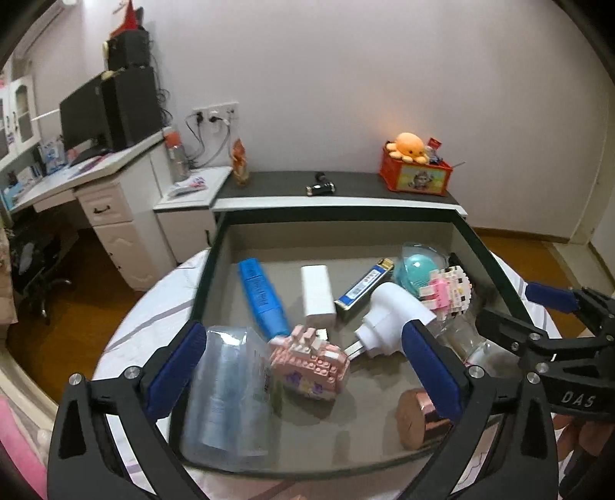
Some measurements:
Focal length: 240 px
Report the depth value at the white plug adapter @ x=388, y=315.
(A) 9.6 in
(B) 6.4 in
(B) 6.4 in
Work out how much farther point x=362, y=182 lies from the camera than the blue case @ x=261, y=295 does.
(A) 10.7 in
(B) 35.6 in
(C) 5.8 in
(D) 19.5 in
(B) 35.6 in
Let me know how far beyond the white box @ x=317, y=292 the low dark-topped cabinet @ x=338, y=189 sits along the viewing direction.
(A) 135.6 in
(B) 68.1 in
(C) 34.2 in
(C) 34.2 in
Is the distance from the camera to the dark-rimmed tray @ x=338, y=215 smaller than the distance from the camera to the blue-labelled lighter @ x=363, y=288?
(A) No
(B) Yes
(A) No
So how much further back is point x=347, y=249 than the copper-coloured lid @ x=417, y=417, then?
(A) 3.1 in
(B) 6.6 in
(B) 6.6 in
